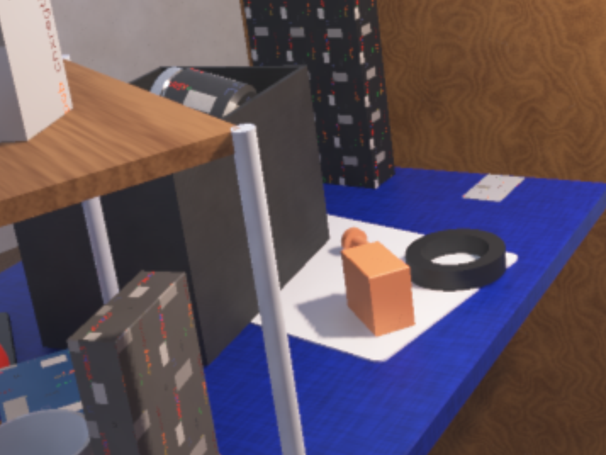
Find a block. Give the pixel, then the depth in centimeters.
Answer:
(377, 287), 103.1 centimeters

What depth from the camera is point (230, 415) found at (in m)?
0.965

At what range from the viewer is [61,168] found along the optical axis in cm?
62.7

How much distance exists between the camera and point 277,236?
3.819 ft

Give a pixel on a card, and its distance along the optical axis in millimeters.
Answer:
(493,187), 1379 millimeters

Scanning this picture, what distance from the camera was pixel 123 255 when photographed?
1.035 m

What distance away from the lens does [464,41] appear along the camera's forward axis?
154.2 centimetres

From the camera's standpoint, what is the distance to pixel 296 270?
121.1 cm

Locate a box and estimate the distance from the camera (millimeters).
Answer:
[336,60], 1384 millimeters

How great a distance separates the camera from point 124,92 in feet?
2.551
